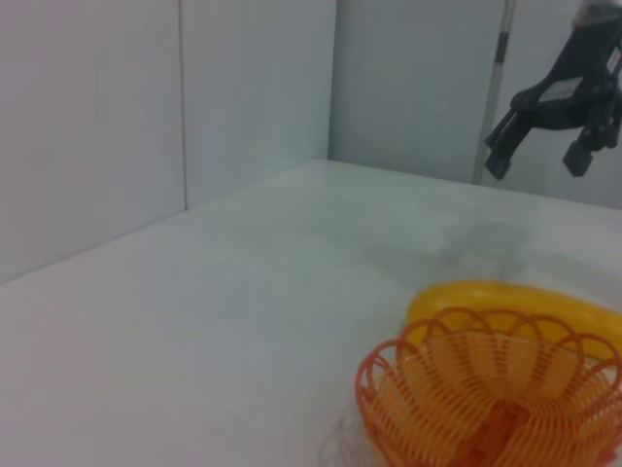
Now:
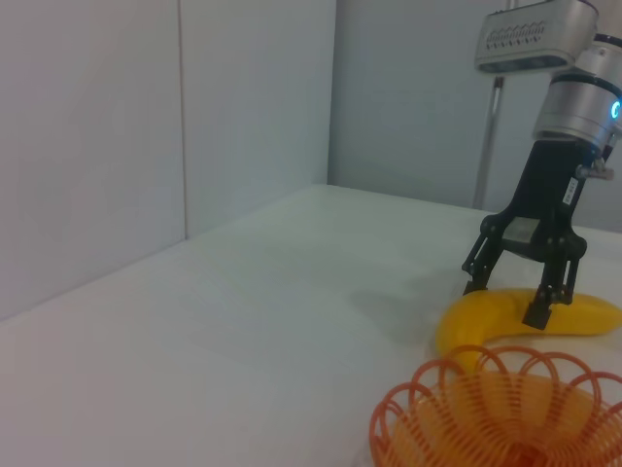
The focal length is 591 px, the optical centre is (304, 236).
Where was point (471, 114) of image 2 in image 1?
[472, 90]
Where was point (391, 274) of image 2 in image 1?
[386, 246]
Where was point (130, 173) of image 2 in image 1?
[129, 143]
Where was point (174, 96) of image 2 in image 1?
[173, 67]
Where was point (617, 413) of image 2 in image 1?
[599, 372]
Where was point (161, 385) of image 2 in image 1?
[157, 345]
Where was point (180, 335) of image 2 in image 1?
[177, 299]
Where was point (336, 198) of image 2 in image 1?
[336, 174]
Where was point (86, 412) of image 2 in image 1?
[84, 368]
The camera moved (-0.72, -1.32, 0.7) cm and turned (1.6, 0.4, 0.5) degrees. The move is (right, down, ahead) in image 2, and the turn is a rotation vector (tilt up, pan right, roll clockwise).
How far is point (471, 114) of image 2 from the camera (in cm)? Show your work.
In image 1: (472, 90)
Lens distortion: small
Corrected for the turn = (472, 90) rotated by (-1.6, -0.4, -0.5) degrees = (465, 106)
Parallax in y = 106 - 114 = -8 px, too small to triangulate
Estimated depth ≈ 89.8 cm
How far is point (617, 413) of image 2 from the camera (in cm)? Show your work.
In image 1: (599, 372)
Lens distortion: small
Corrected for the turn = (599, 372) rotated by (-1.6, -0.4, -0.5) degrees = (597, 386)
Parallax in y = 386 - 413 = -27 px
Pixels from centre = 386 - 236 = 150 px
Depth = (focal length · move down - pixels from centre · move ahead) / parallax = (591 · (-1.32) - 150 · 0.7) / (-27) = (-780.12 - 105) / (-27) = -885.12 / (-27) = 32.8 cm
